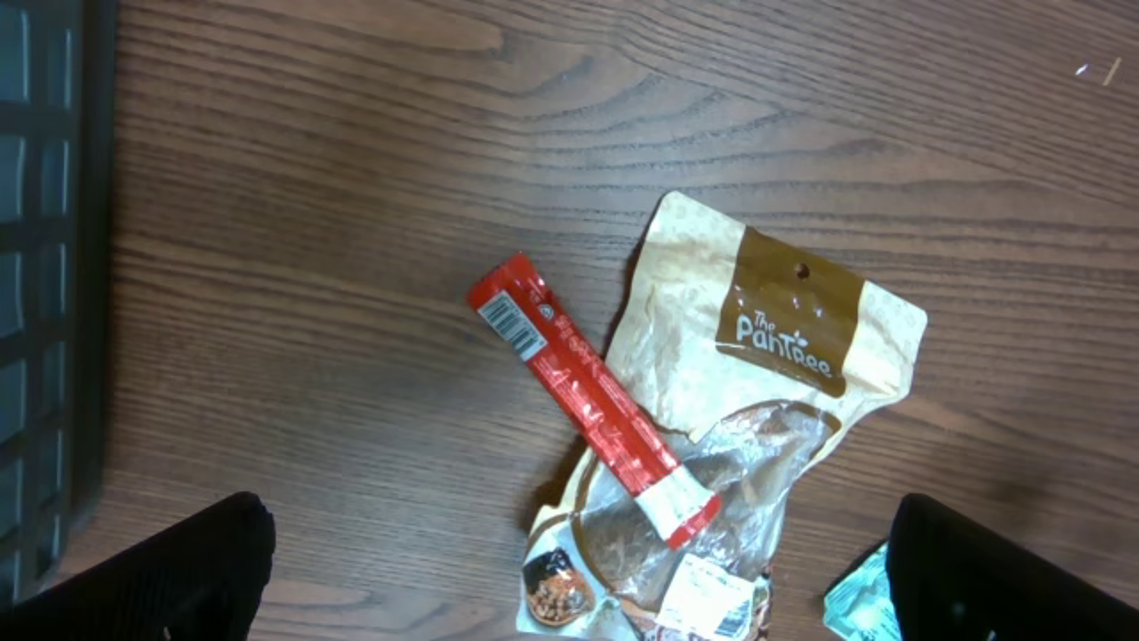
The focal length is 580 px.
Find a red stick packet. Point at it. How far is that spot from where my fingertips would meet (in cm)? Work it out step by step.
Where the fingertips would meet: pixel (566, 527), depth ≈ 9.5 cm
Red stick packet: pixel (511, 300), depth ≈ 27.0 cm
Ahead = object depth − fingertip depth = 27.0 − 9.5 = 17.5 cm
Right of the fingertips ≈ -2.7 cm
Down from the fingertips ≈ -4.4 cm
Total distance = √(ahead² + right² + down²) = √(17.5² + (-2.7)² + (-4.4)²) = 18.2 cm
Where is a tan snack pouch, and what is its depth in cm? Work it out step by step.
Position in the image: (757, 328)
Opposite edges: (731, 414), (804, 253)
Apparent size = √((804 − 731)² + (414 − 253)²) = 177 px
True size ≈ 8.6 cm
Depth = focal length × true size / apparent size = 580 × 8.6 / 177 = 28.2 cm
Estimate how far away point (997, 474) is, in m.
0.329
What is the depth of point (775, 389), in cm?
27.3
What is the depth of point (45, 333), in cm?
20.3
